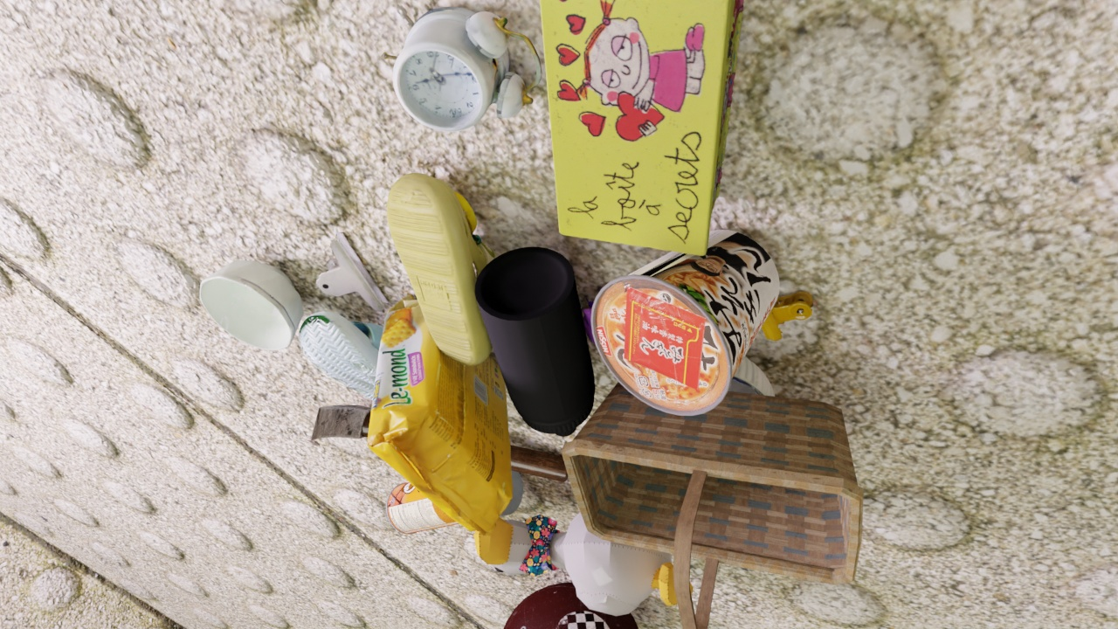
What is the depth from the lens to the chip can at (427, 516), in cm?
110.9
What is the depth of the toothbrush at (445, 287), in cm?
83.6
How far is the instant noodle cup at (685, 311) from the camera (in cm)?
64.4
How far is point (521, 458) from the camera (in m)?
0.945
